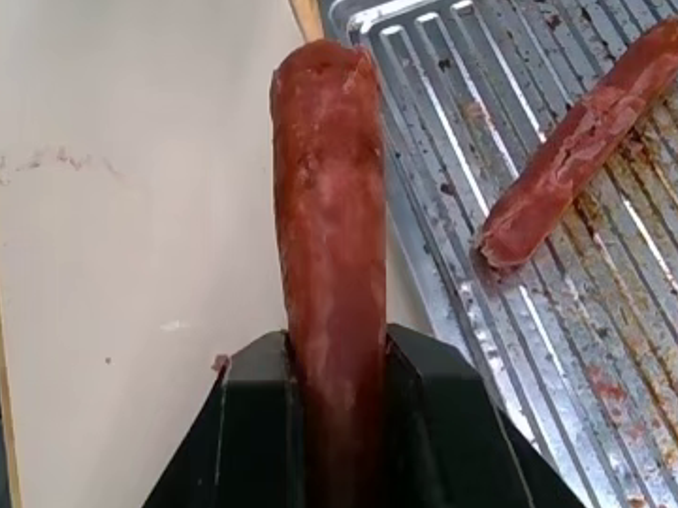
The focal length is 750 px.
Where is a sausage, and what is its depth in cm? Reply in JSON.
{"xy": [594, 128], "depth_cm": 20.0}
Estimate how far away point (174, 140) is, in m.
0.264
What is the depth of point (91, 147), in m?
0.272
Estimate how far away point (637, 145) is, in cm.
21.1
